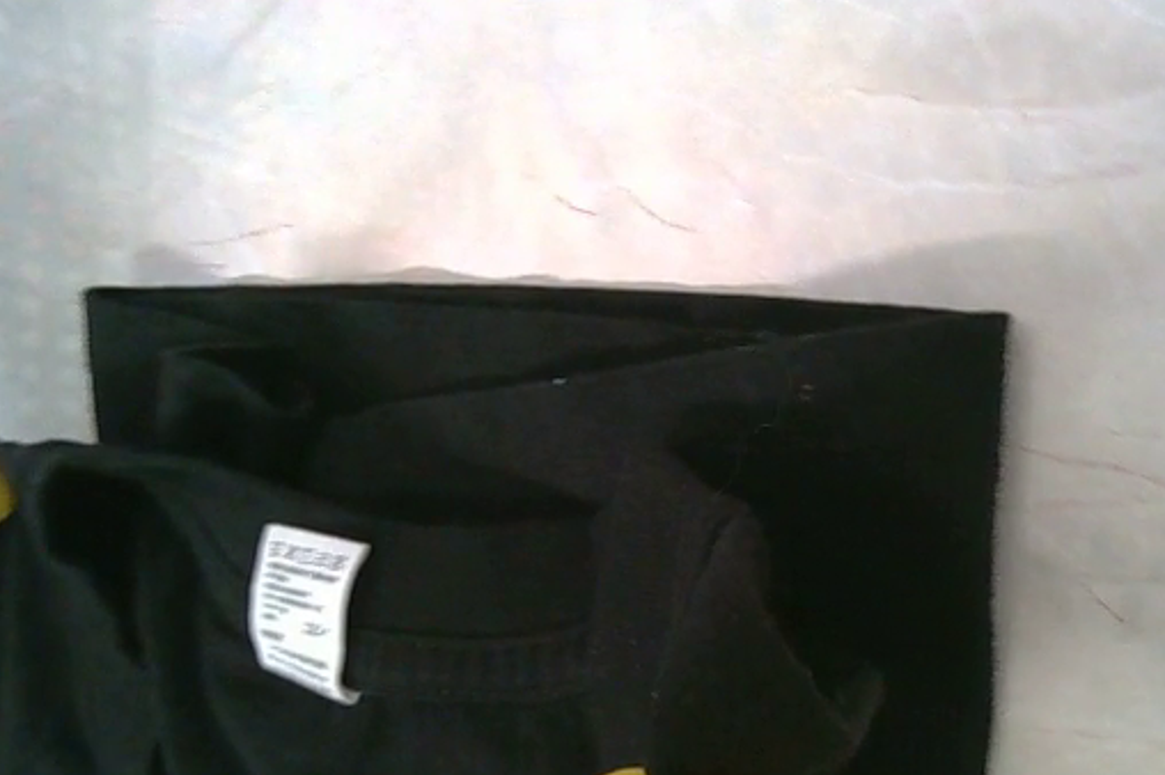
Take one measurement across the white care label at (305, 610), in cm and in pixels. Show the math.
Physical span ≈ 2.8 cm
Endpoints: (301, 683), (311, 530)
Span in pixels = sqrt((311 - 301)^2 + (683 - 530)^2) = 153 px
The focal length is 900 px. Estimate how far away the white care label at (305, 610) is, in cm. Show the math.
Distance from the camera = focal length * physical span / span in pixels = 900 * 2.8 / 153 = 16.5 cm
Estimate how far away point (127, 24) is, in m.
0.26
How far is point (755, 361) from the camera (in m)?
0.13
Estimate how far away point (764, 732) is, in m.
0.09
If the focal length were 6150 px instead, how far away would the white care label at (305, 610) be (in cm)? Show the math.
Distance from the camera = focal length * physical span / span in pixels = 6150 * 2.8 / 153 = 112.5 cm
